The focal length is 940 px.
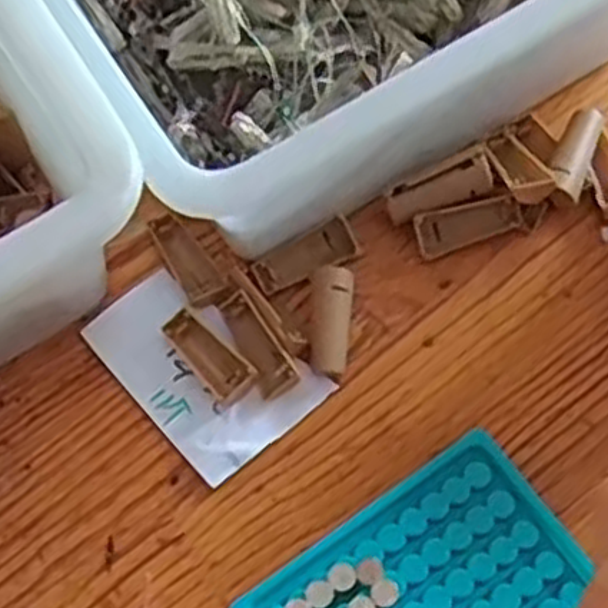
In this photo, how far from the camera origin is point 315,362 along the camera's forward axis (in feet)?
1.414

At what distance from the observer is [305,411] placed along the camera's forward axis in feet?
1.391

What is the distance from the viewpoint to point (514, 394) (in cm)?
42.6

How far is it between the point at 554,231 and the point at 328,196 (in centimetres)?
11.1

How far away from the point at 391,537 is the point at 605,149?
0.708ft

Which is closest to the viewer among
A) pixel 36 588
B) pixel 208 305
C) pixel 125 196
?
pixel 125 196

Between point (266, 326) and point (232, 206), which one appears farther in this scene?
point (266, 326)

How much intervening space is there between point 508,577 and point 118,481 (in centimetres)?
17.5

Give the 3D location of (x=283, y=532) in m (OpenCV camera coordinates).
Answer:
(-0.009, 0.100, 0.406)

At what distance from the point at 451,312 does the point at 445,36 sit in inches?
5.29

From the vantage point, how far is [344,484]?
41.3 centimetres

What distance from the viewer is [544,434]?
41.7cm

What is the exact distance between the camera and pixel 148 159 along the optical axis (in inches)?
13.66

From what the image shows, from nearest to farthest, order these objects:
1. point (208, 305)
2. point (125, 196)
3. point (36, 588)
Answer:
point (125, 196) → point (36, 588) → point (208, 305)

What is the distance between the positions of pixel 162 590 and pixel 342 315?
0.476 ft

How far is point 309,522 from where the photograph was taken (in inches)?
16.05

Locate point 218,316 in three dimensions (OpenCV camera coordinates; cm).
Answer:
(-3.9, 0.6, 43.5)

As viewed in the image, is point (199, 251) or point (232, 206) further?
point (199, 251)

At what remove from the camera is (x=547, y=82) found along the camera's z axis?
479 mm

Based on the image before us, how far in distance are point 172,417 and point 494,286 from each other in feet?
0.533

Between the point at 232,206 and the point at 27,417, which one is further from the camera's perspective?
the point at 27,417

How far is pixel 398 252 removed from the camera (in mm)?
452

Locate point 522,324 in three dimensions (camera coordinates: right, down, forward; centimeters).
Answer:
(10.3, 0.9, 44.0)
